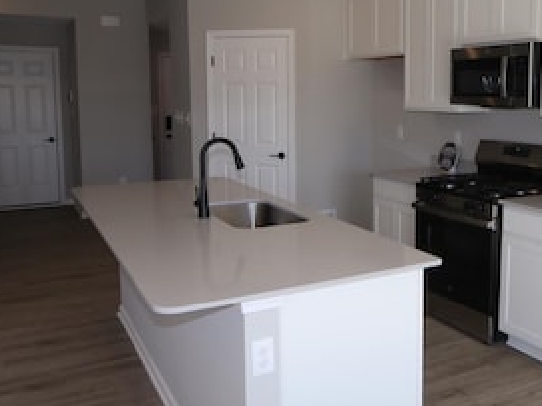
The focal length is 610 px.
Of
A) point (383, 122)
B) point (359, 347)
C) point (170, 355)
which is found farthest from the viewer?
point (383, 122)

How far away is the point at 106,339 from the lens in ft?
13.0

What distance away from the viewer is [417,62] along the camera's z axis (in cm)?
420

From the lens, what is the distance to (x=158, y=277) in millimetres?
2086

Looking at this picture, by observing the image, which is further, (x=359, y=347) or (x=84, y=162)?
(x=84, y=162)

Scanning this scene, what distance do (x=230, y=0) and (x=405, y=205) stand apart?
8.23 ft

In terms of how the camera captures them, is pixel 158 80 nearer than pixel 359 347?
No

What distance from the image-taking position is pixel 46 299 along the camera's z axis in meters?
4.75

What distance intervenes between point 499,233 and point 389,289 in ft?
4.51

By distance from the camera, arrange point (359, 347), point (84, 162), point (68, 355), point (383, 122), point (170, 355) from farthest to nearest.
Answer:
point (84, 162) → point (383, 122) → point (68, 355) → point (170, 355) → point (359, 347)

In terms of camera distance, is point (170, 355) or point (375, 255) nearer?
point (375, 255)

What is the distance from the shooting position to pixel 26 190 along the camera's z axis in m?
8.27

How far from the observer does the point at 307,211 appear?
3.04m

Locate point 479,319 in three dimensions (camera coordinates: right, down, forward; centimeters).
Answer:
(123, 68, 349)

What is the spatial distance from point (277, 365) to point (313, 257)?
0.41 meters

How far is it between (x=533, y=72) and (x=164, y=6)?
437cm

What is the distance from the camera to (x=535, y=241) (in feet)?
10.1

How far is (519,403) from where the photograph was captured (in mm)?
2857

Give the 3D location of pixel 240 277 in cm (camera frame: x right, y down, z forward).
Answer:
(-9, 24, 206)

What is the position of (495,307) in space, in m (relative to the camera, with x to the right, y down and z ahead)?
(1.29, 0.60, 3.38)

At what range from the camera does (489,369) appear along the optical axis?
3209 mm

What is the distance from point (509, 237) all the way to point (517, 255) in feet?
0.35

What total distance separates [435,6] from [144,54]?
432 cm
